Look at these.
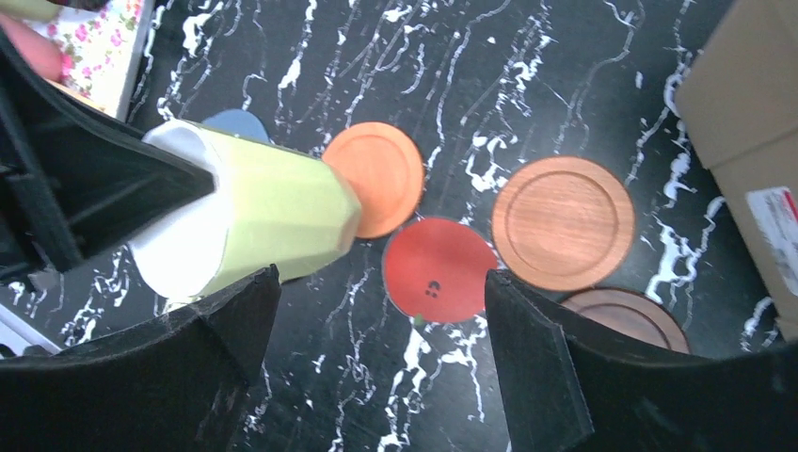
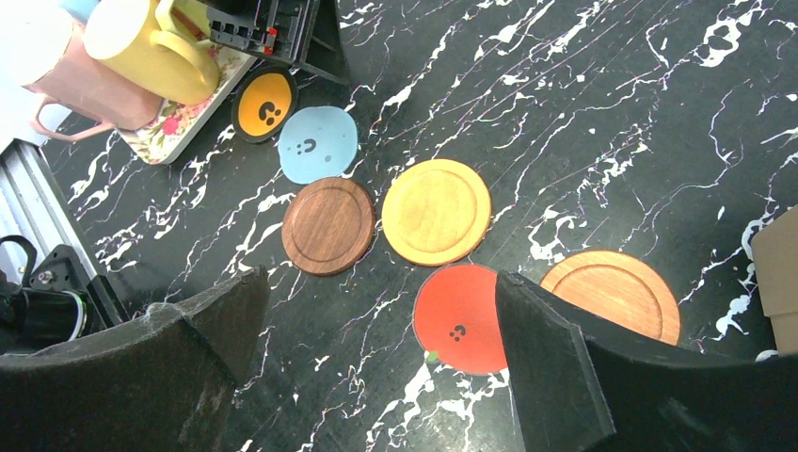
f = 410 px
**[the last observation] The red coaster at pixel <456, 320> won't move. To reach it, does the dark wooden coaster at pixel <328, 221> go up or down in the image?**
down

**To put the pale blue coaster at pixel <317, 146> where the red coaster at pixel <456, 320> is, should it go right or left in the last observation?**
right

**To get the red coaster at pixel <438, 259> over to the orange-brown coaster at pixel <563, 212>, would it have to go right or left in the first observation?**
right

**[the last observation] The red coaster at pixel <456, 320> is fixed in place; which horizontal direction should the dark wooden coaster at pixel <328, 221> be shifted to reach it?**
right

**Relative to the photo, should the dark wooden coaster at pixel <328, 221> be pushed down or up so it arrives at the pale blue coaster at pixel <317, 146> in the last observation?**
up

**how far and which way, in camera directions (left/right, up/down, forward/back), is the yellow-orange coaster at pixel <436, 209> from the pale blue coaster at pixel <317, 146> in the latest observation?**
10.8 centimetres to the right / 6.4 centimetres down / 6.3 centimetres back

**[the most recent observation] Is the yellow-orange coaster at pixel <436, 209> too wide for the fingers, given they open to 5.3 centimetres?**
yes

